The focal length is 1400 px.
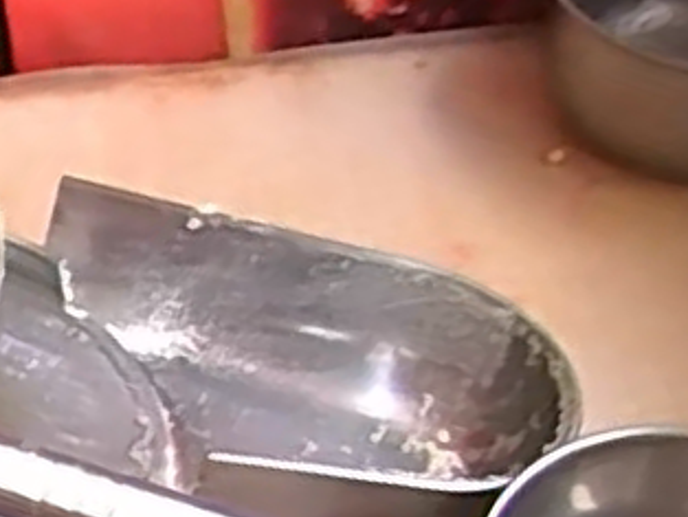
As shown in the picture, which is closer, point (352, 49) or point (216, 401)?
point (216, 401)

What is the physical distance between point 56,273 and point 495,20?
14.29 inches

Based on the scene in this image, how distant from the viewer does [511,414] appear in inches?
23.77

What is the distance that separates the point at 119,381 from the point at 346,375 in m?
0.099

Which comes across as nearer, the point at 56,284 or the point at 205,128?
the point at 56,284

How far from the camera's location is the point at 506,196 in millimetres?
742

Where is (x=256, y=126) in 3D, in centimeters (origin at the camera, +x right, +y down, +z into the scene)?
(-4.9, -7.3, 77.7)

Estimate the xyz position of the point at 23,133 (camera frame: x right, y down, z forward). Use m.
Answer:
(-0.183, -0.071, 0.790)

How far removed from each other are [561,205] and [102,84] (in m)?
0.266

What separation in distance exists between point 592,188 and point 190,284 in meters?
0.243

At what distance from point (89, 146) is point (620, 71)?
0.292 meters

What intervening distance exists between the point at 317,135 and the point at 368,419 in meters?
0.218

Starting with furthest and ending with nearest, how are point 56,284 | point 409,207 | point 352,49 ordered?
point 352,49 → point 409,207 → point 56,284

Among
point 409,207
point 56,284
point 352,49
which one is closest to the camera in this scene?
point 56,284

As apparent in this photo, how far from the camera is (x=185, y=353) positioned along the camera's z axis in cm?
61.1

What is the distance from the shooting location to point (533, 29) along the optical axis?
0.817 meters

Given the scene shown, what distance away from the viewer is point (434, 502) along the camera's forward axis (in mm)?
513

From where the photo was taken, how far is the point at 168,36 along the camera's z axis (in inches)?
33.22

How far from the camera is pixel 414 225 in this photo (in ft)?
2.388

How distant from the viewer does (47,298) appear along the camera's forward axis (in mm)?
594

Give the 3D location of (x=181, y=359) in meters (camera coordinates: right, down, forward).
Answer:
(-0.071, 0.044, 0.610)

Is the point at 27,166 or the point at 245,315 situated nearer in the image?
the point at 245,315

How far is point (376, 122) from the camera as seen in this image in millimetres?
776
